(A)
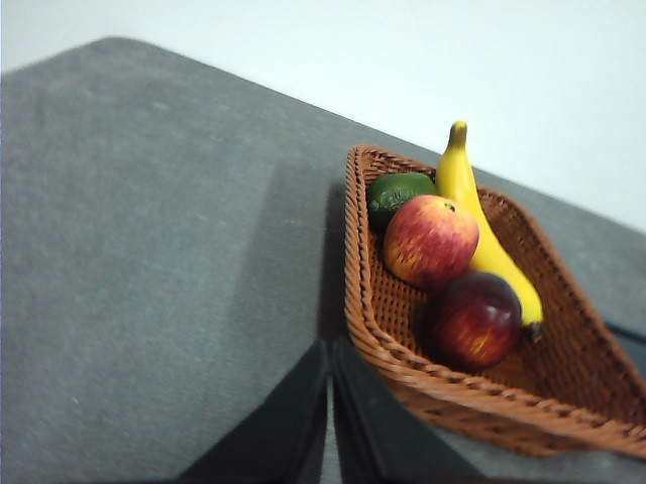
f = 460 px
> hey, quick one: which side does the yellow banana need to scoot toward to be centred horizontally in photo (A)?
left
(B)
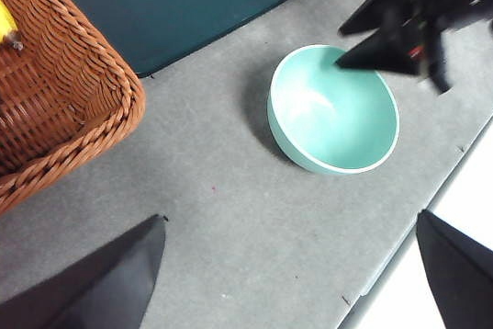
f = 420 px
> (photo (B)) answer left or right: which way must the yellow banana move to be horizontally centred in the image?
right
